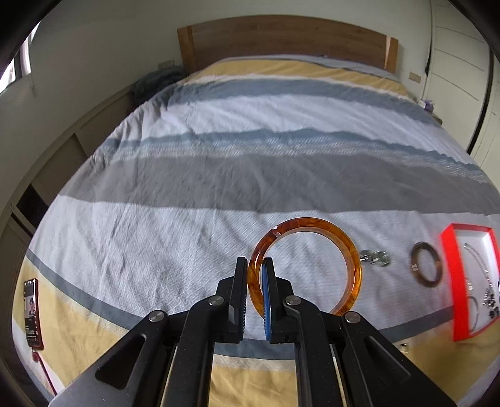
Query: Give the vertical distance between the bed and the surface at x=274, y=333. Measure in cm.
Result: Its height is 15 centimeters.
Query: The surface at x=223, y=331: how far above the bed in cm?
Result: It's 15 centimeters up.
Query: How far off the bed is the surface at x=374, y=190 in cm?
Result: It's 0 centimeters up.
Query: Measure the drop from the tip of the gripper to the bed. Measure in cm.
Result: The tips are 10 centimeters up.
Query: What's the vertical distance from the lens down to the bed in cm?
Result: The camera is at 23 centimeters.
